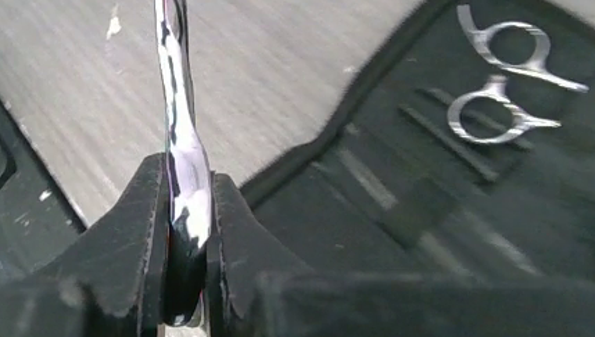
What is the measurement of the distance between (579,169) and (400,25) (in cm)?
9.9

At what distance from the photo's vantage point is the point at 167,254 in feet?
0.34

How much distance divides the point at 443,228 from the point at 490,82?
6.7 centimetres

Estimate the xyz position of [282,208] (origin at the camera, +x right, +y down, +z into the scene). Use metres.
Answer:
(-0.009, 0.019, 0.302)

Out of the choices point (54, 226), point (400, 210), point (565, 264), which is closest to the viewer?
point (565, 264)

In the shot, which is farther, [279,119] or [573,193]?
[279,119]

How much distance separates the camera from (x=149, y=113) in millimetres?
358

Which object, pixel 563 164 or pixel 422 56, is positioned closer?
pixel 563 164

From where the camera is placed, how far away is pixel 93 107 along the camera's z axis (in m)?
0.38

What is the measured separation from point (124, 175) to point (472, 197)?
7.81 inches

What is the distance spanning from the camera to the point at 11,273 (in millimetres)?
378

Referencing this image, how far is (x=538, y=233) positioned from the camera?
263 mm

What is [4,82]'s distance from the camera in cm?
41.3

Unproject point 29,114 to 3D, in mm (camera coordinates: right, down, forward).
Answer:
(-188, -37, 397)

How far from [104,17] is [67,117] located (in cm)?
7.2

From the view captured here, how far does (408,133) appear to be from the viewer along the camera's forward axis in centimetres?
28.8

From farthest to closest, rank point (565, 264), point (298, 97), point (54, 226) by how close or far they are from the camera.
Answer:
point (54, 226), point (298, 97), point (565, 264)

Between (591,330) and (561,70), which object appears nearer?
(591,330)

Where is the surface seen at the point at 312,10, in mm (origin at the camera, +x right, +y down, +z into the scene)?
(7, -87, 327)

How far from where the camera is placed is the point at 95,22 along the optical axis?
1.275 feet

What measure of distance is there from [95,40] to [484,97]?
25.0 centimetres

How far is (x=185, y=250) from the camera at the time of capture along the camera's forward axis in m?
0.11

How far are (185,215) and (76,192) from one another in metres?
0.29
